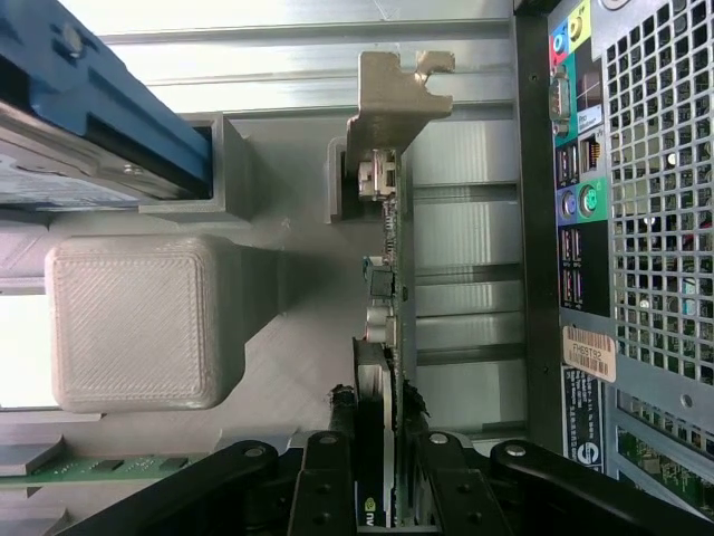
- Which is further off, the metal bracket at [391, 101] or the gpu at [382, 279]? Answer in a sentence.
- Of the metal bracket at [391, 101] and the gpu at [382, 279], the camera is farther from the gpu.
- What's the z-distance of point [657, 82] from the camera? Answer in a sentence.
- From where the picture was taken, point [657, 82] is about 5.3 inches away.
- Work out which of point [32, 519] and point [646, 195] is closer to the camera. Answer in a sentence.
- Checking point [32, 519] against point [646, 195], the one with less depth is point [646, 195].
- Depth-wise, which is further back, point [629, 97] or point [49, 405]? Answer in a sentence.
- Between point [629, 97] and point [49, 405], the one lying at greater depth is point [49, 405].
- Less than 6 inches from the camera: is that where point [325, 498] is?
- Yes
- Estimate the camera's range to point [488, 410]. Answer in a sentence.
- The depth of point [488, 410] is 8.6 inches.
